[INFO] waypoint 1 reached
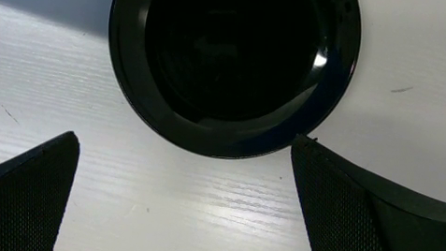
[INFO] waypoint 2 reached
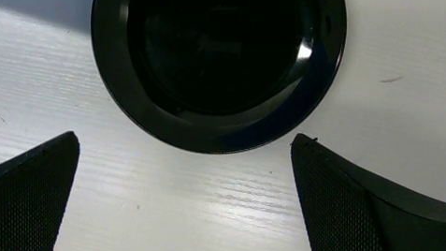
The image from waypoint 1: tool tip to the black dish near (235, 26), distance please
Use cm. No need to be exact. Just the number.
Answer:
10
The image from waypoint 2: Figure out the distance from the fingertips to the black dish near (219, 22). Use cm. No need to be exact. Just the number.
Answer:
10
